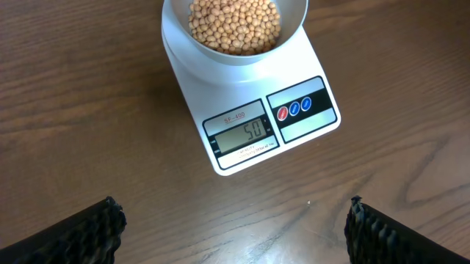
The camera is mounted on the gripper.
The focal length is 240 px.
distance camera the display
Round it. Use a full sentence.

The depth at the display is 0.25 meters.

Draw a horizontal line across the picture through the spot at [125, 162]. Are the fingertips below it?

Yes.

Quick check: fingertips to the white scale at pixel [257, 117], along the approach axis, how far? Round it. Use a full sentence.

The fingertips would draw level with the white scale after a forward move of 0.16 meters.

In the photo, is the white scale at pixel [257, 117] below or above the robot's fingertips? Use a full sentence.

In the photo, the white scale at pixel [257, 117] is above the robot's fingertips.

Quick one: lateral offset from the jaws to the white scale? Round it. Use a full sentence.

The side offset from the fingertips to the white scale works out to 0.02 meters to the right.

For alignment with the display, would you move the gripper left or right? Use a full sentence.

Relative to the end effector, the display falls on the right.

